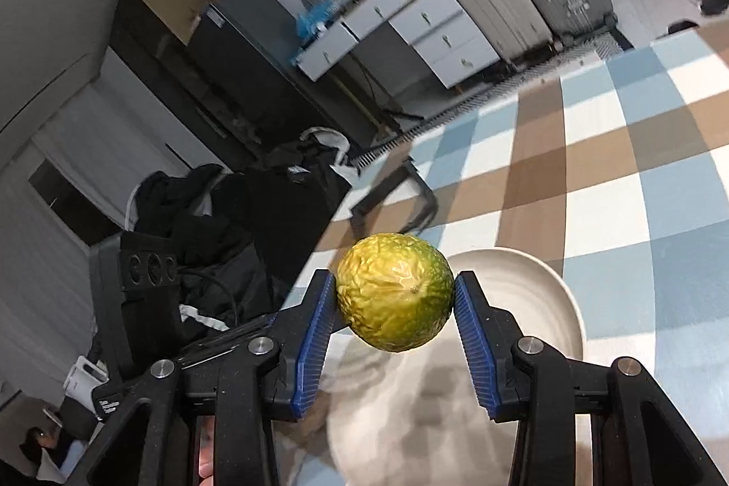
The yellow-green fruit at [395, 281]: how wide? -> 39 mm
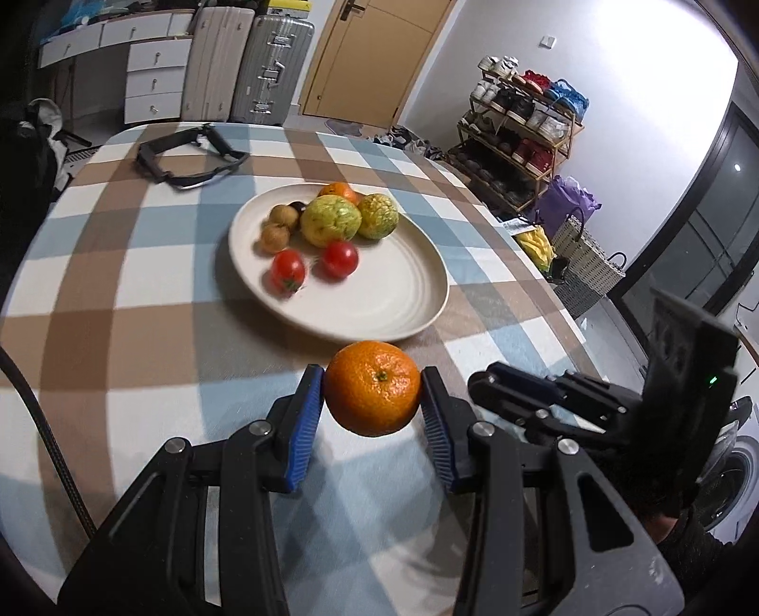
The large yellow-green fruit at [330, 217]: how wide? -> 52 mm
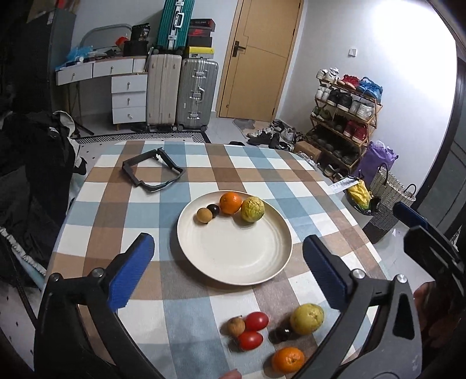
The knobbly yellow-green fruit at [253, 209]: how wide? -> 43 mm
